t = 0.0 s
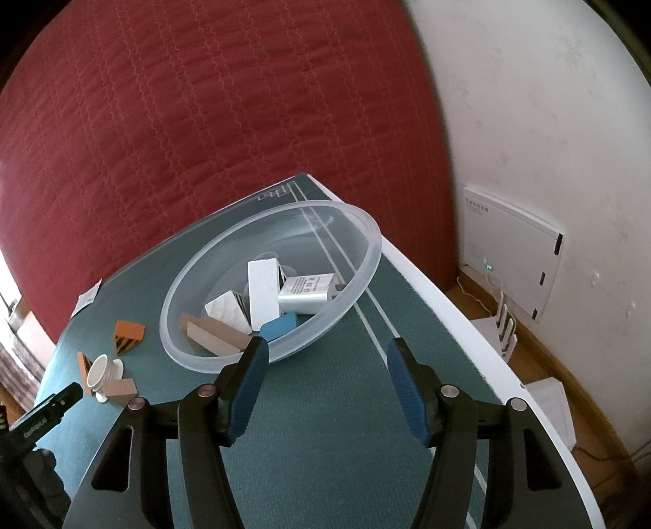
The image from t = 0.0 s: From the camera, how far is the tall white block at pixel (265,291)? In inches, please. 7.8 in
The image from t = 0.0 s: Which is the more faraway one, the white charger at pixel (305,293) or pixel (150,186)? pixel (150,186)
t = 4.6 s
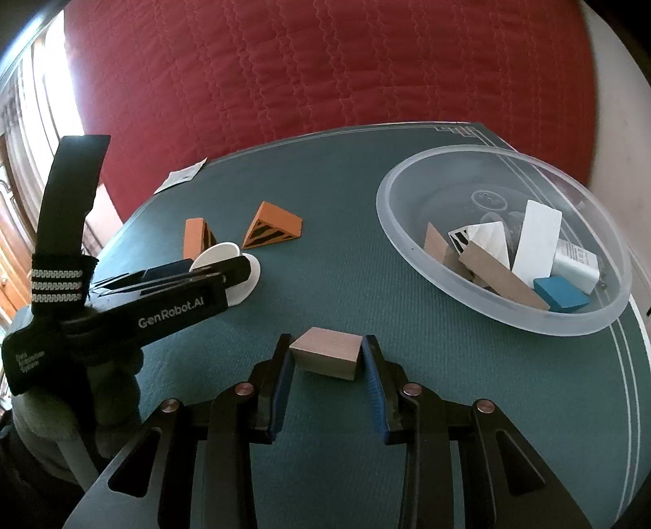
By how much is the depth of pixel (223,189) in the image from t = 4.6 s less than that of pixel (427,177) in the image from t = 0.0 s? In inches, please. 14.3 in
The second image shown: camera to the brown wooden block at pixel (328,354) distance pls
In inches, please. 4.5 in
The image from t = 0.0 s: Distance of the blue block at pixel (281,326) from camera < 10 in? yes
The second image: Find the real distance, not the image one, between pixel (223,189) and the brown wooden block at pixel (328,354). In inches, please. 13.7 in
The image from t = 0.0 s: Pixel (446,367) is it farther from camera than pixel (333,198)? no
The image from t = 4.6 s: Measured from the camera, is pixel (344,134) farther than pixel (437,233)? yes
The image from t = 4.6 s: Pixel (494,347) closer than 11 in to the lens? yes
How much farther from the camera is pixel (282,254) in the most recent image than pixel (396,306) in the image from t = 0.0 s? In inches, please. 1.1 in
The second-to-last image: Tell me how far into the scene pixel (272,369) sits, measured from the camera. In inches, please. 6.7 in
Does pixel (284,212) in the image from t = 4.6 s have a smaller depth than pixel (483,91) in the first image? yes
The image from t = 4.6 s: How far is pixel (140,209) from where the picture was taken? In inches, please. 17.6 in
